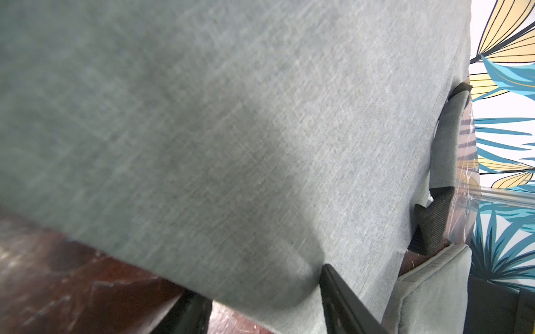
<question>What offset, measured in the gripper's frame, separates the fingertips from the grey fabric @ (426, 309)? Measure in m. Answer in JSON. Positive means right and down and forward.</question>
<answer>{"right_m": 0.198, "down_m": 0.165, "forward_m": 0.069}</answer>
